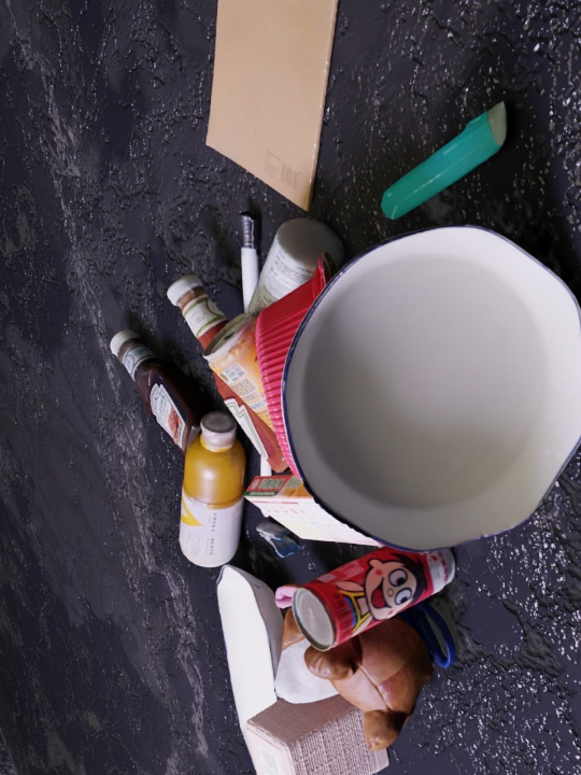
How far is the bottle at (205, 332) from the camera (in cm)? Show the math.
Opposite edges: (180, 278), (284, 472)
Actual size ≈ 20.6 cm
Size in pixels = √((284 − 180)² + (472 − 278)²) = 220 px
Focal length ≈ 990 px
Depth = focal length × actual size / size in pixels = 990 × 20.6 / 220 = 92.7 cm
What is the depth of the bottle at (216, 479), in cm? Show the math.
Opposite edges: (220, 411), (206, 567)
Actual size ≈ 16.9 cm
Size in pixels = √((220 − 206)² + (567 − 411)²) = 157 px
Depth = focal length × actual size / size in pixels = 990 × 16.9 / 157 = 106.6 cm
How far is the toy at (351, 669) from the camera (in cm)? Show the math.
Opposite edges: (281, 666), (432, 666)
Actual size ≈ 13.6 cm
Size in pixels = 432 − 281 = 151 px
Depth = focal length × actual size / size in pixels = 990 × 13.6 / 151 = 89.2 cm
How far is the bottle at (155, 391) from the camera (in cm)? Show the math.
Opposite edges: (116, 333), (197, 434)
Actual size ≈ 14.8 cm
Size in pixels = √((197 − 116)² + (434 − 333)²) = 129 px
Depth = focal length × actual size / size in pixels = 990 × 14.8 / 129 = 113.6 cm
